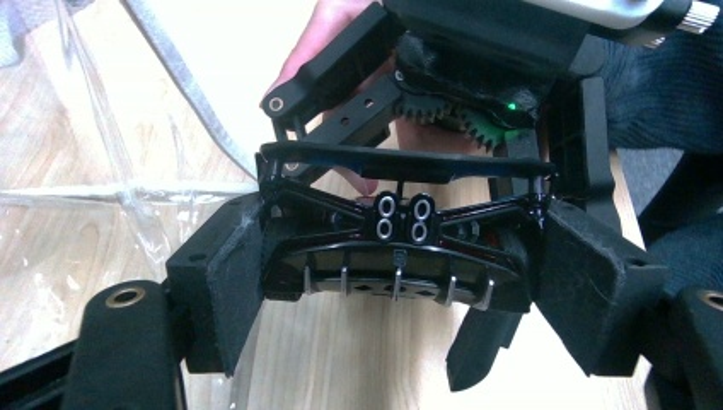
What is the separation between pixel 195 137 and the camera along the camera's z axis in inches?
10.91

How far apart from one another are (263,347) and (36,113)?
0.908 feet

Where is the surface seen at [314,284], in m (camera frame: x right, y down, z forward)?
(-0.012, 0.020, 0.093)

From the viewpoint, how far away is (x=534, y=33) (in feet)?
0.32

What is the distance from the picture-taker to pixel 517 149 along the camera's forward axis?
12.2 centimetres

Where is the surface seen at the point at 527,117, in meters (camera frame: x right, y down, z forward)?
(0.052, -0.028, 0.116)

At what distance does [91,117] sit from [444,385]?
32.3 centimetres

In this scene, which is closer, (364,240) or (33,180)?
(364,240)

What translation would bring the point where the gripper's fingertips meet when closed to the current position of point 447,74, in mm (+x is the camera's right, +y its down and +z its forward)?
(18, -49, 4)

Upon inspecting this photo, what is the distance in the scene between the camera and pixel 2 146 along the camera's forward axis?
0.929 ft

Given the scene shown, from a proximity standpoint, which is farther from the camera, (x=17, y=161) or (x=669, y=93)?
(x=17, y=161)

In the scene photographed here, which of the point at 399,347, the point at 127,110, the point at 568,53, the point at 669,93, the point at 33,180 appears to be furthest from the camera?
the point at 127,110

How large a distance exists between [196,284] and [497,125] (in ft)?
0.34

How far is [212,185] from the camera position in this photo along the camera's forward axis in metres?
0.26

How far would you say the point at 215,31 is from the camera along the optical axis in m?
0.34

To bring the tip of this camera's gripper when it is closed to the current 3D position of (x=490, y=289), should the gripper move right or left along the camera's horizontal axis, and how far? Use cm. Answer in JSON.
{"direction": "right", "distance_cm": 2.1}

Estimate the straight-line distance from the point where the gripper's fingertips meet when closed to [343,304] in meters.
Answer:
0.11

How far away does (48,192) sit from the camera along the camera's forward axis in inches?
10.24

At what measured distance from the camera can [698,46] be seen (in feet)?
0.68

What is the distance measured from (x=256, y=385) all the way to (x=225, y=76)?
0.24 m

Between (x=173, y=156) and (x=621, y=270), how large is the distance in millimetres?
278

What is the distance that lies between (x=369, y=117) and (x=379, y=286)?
0.201ft

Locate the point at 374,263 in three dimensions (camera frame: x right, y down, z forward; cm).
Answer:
(0.3, 1.4, 8.9)

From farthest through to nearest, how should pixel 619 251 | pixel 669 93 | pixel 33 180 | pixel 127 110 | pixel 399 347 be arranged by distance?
pixel 127 110 → pixel 33 180 → pixel 669 93 → pixel 399 347 → pixel 619 251

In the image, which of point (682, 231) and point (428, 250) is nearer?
point (428, 250)

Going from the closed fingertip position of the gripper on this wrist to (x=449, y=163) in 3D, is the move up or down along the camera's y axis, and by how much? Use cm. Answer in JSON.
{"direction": "up", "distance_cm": 1.7}

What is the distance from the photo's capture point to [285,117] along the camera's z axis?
0.14m
